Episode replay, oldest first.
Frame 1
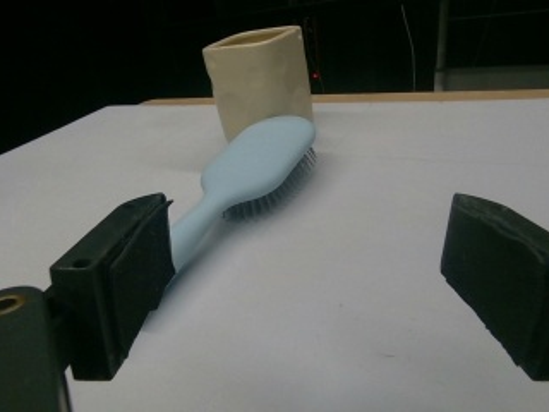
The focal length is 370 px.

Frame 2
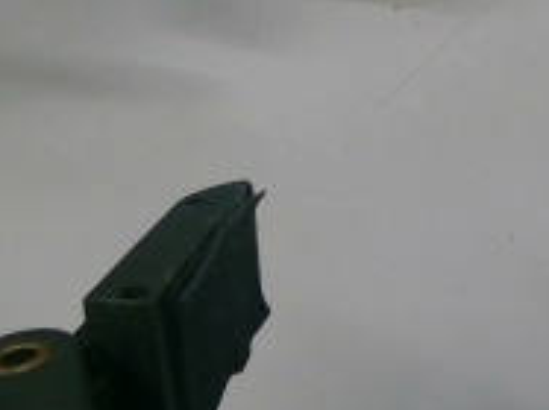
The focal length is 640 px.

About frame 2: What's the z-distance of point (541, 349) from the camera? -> The distance from the camera to point (541, 349) comes out to 0.142m.
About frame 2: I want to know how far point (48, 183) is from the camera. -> The z-distance from the camera to point (48, 183) is 0.261m.
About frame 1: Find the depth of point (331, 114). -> The camera is separated from point (331, 114) by 0.453m.
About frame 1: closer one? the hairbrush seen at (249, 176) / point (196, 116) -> Of point (196, 116) and the hairbrush seen at (249, 176), the one nearer the lens is the hairbrush seen at (249, 176).
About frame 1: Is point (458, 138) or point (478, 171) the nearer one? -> Looking at point (458, 138) and point (478, 171), what sits nearer the lens is point (478, 171).
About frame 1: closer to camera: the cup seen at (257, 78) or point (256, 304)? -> Of point (256, 304) and the cup seen at (257, 78), the one nearer the lens is point (256, 304).
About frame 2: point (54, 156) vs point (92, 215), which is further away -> Between point (54, 156) and point (92, 215), the greater distance from the camera belongs to point (54, 156).
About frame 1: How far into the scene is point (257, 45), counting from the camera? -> The estimated depth of point (257, 45) from the camera is 0.321m.
